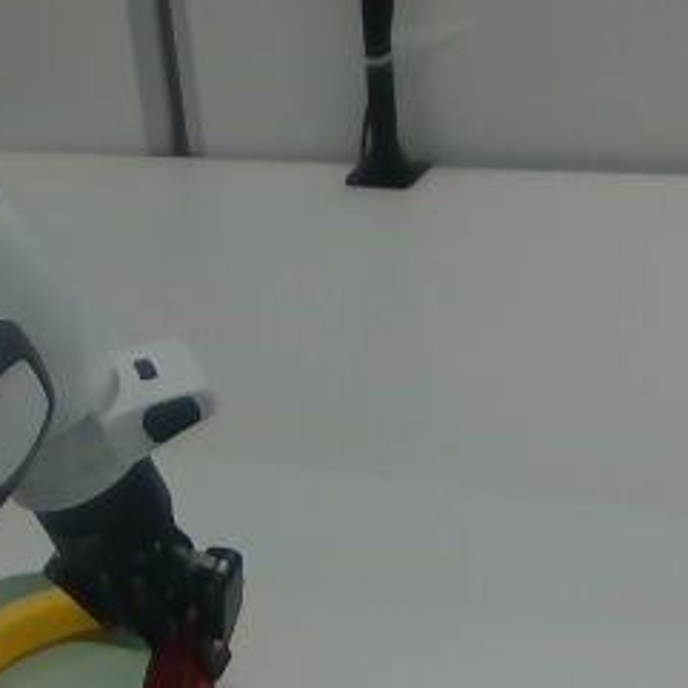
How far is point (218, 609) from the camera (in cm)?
100.9
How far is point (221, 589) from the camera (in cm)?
99.2
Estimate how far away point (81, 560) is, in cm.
98.8
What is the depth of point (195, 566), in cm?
100.1
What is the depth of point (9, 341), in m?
0.858
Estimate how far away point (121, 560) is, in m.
0.984
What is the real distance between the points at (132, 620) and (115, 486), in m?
0.126
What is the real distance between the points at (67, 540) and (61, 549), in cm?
1.4
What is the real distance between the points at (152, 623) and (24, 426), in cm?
25.5
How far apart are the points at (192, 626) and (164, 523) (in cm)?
7.9
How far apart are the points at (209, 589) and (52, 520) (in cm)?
10.0
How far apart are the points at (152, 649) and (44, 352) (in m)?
0.259
